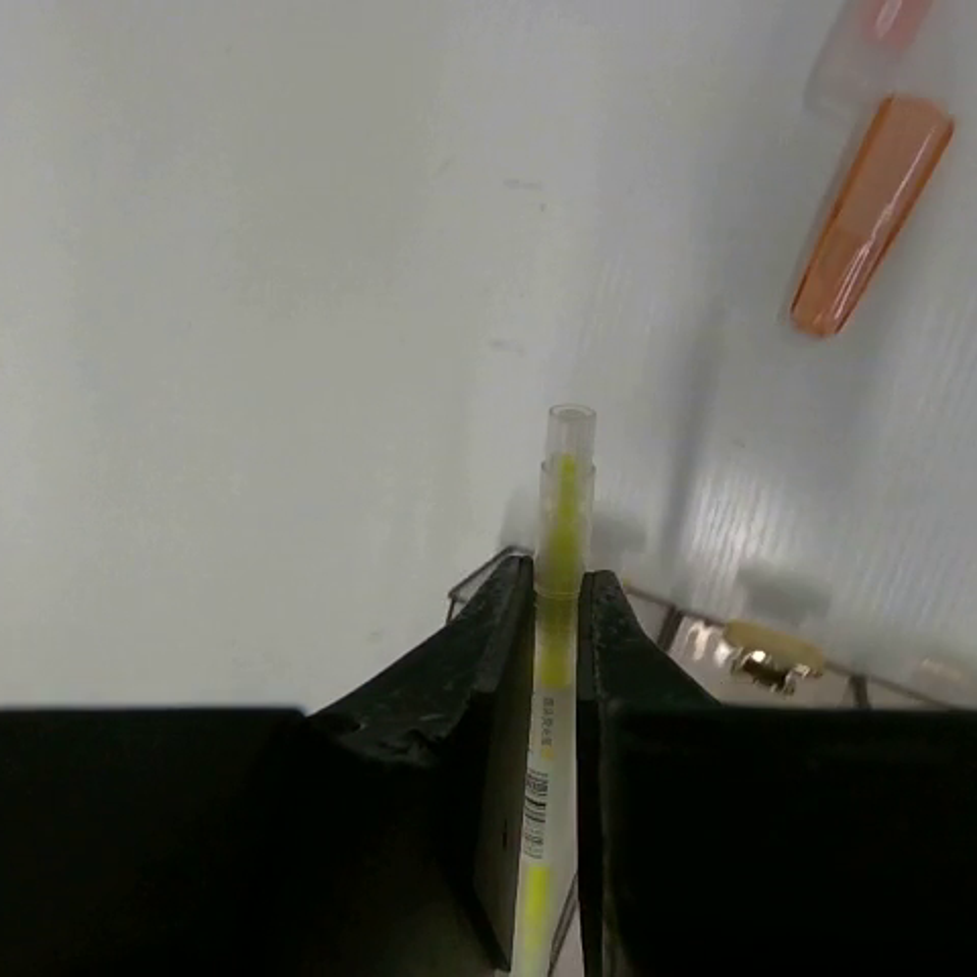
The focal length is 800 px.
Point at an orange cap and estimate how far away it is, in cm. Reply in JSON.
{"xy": [908, 133], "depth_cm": 27.2}
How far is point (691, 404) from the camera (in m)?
0.321
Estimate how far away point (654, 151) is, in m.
0.303
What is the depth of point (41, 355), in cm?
39.3
